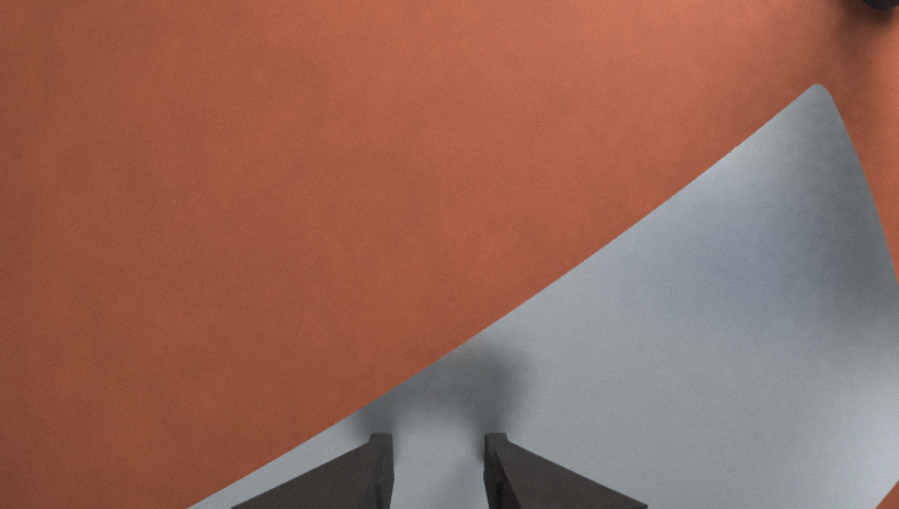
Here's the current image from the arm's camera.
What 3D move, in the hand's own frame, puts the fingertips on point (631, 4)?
I'd say 72mm right, 163mm up and 8mm forward.
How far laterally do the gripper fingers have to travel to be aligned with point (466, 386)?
Maybe 10mm right.
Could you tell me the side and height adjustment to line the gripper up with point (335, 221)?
Shift it 33mm left and 80mm up.
